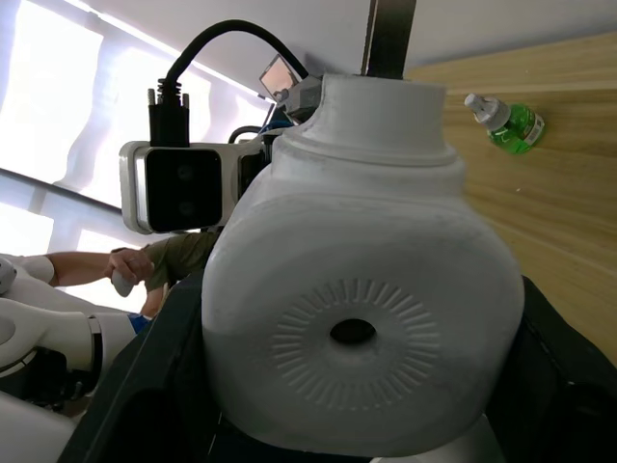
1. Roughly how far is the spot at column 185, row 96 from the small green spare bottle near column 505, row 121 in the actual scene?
31.5 centimetres
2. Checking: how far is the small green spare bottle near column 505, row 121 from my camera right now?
36.7 centimetres
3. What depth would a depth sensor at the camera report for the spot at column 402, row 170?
6.3 centimetres
